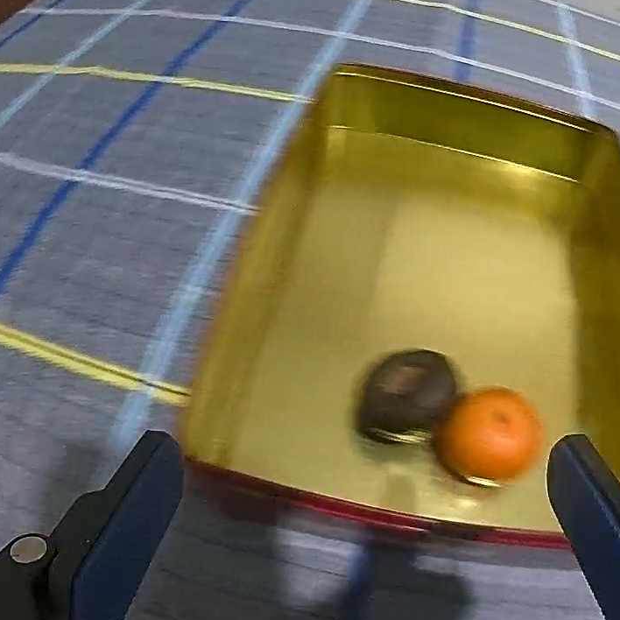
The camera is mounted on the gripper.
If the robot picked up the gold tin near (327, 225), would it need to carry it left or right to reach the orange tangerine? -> right
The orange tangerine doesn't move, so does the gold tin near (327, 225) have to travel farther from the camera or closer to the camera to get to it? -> closer
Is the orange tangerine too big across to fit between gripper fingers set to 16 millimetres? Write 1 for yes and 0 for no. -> 1
